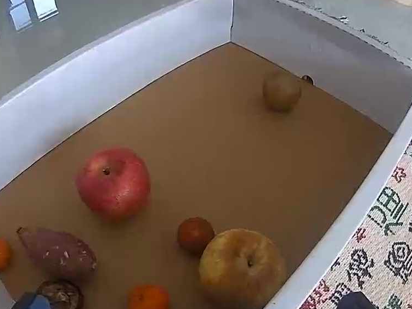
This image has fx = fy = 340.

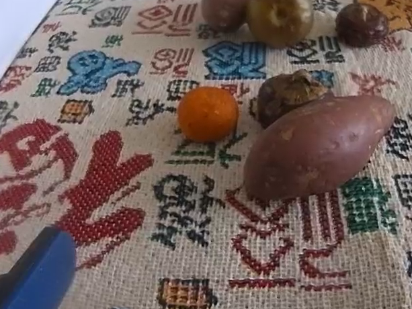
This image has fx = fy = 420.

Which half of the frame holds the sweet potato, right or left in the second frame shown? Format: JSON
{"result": "right"}
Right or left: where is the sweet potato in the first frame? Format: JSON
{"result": "left"}
